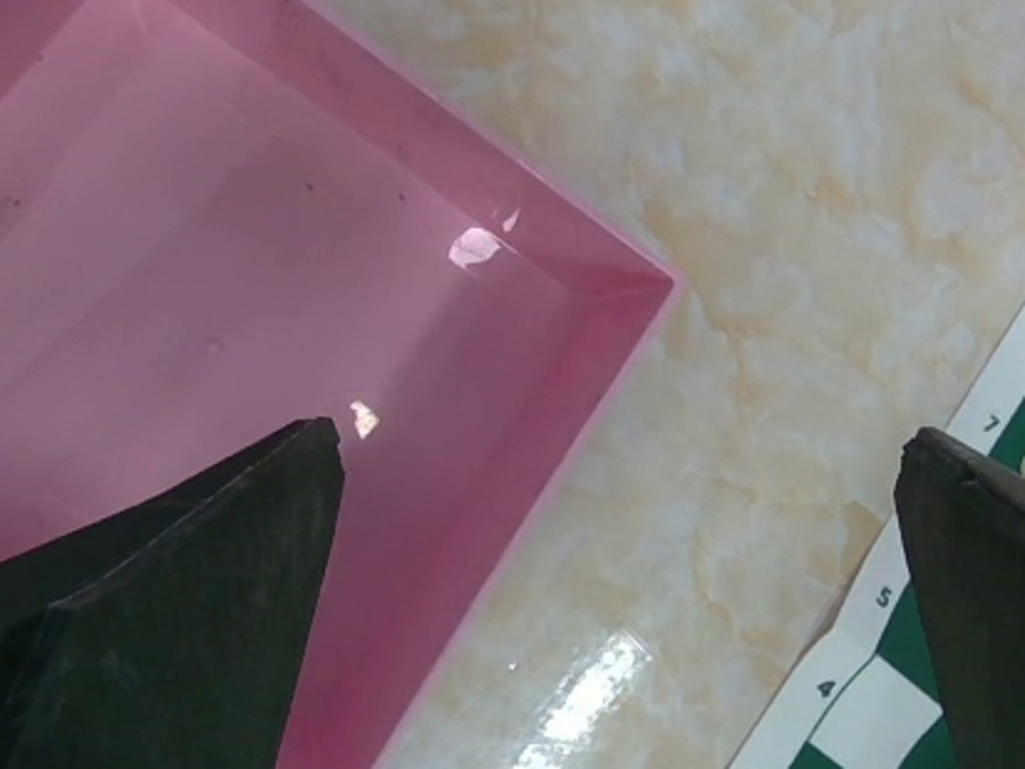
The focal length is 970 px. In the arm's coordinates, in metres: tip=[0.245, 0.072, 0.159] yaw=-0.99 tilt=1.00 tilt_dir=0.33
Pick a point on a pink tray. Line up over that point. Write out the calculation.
Pink tray: at (172, 229)
Going straight down, the gripper lands at: (438, 431)
Gap right in the picture ≈ -0.074 m
Gap up in the picture ≈ 0.055 m
Picture right, in the arm's axes = (cos(yaw), sin(yaw)) = (cos(-0.99), sin(-0.99)) = (0.549, -0.836)
Picture up, in the arm's axes = (-sin(yaw), cos(yaw)) = (0.836, 0.549)
Move = gap right × picture right + gap up × picture up = -0.074 × (0.549, -0.836) + 0.055 × (0.836, 0.549) = (0.005, 0.092) m
Goal = tip + move = (0.245, 0.072) + (0.005, 0.092) = (0.250, 0.164) m
Length of the move = √(0.005² + 0.092²) = 0.092 m
Lined up already (within 0.02 m)? 0.092 ≥ 0.02, so no
